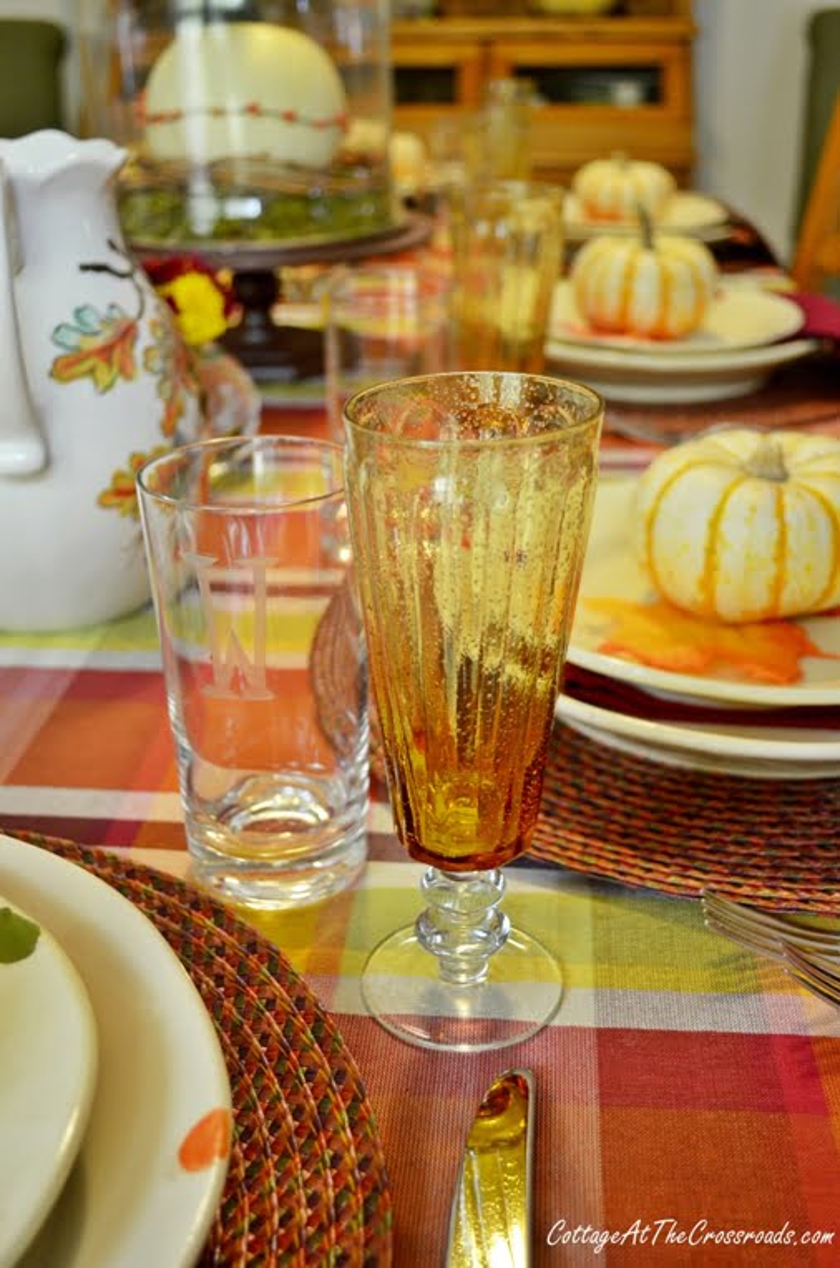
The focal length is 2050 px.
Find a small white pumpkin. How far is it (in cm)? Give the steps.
Location: (644, 284)
Edge pixels: (571, 282), (716, 286)
Apparent size = √((716 − 571)² + (286 − 282)²) = 145 px
True size ≈ 10.6 cm
Distance from the camera = focal length × true size ÷ apparent size = 2050 × 10.6 ÷ 145 = 149.9 cm
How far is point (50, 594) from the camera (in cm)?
111.4
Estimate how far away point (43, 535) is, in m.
1.10
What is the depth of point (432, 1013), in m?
0.84
